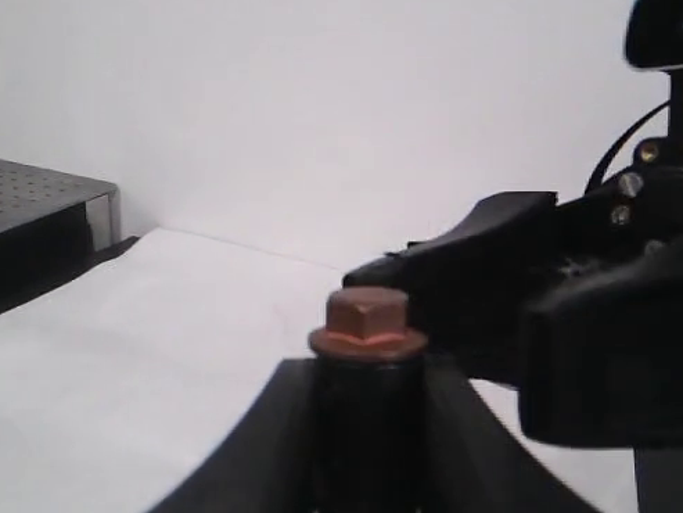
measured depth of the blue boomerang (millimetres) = no blue boomerang in this image
point 220,92 depth estimate (millimetres) = 718
the coppery bolt vs point 182,325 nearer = coppery bolt
front-most of point 291,402, point 29,361 = point 291,402
